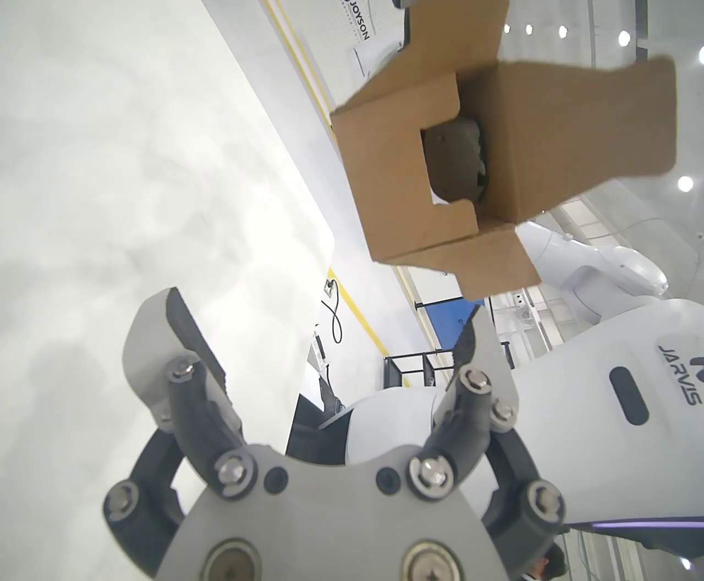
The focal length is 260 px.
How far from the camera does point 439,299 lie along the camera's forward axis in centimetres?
385.1

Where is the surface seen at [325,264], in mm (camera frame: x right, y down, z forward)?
(-28, -77, 672)

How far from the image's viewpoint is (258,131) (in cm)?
51.0

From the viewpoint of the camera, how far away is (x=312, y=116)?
2439 millimetres

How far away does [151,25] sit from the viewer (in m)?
0.323

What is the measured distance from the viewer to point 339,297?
2063mm

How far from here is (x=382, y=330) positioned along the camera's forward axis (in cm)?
269.6

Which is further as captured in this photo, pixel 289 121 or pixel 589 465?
pixel 289 121

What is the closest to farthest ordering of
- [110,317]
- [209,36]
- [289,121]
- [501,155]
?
[501,155], [110,317], [209,36], [289,121]

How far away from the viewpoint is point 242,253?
0.411 meters

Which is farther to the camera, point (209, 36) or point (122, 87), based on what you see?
point (209, 36)

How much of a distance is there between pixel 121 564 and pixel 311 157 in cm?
247.9

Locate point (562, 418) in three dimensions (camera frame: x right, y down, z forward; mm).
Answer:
(285, 155, 313)

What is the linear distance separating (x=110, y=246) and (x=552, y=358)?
1.886 ft

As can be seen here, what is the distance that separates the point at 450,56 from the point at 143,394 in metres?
0.168

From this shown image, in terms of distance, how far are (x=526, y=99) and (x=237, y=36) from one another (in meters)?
2.372

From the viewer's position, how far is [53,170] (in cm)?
21.0

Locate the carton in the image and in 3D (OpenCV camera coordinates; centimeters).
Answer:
(517, 155), at (8.4, -6.4, 11.7)
